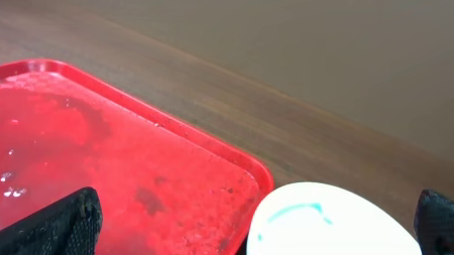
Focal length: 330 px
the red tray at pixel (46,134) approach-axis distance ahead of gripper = 9.3 in
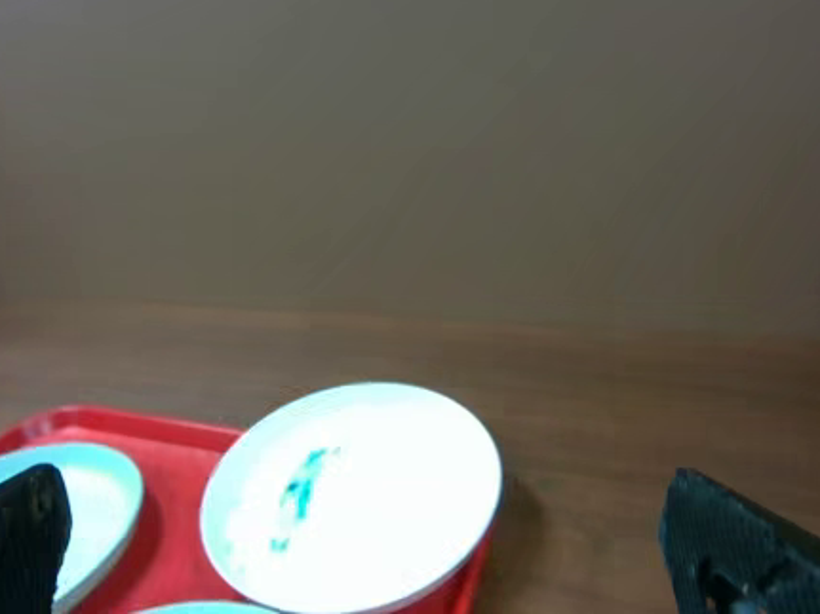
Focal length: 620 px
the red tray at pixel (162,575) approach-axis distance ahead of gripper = 7.1 in
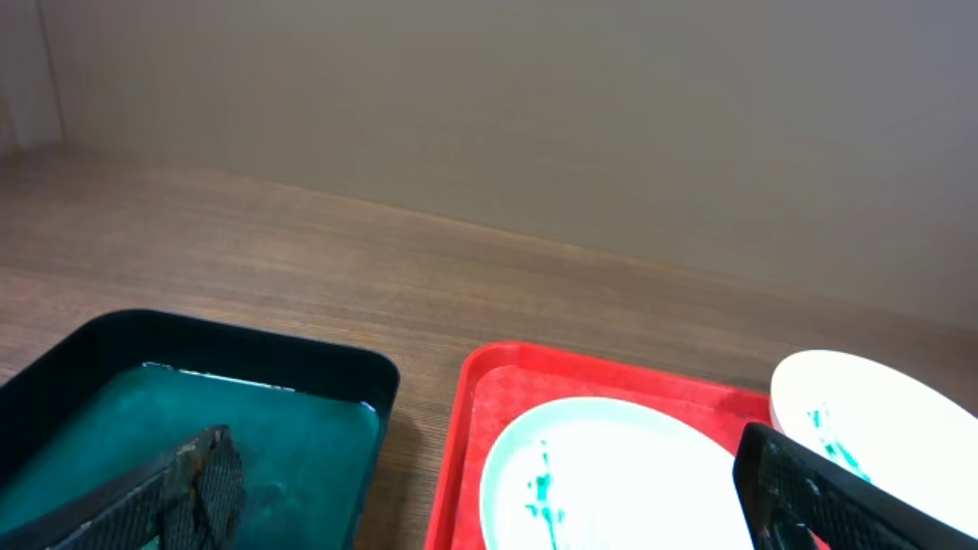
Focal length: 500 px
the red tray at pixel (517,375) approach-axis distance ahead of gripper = 9.4 in
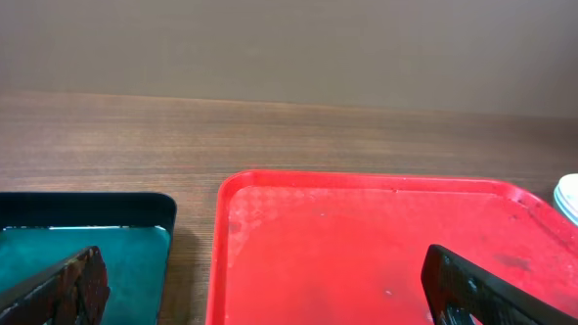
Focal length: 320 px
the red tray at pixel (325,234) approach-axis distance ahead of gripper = 7.5 in
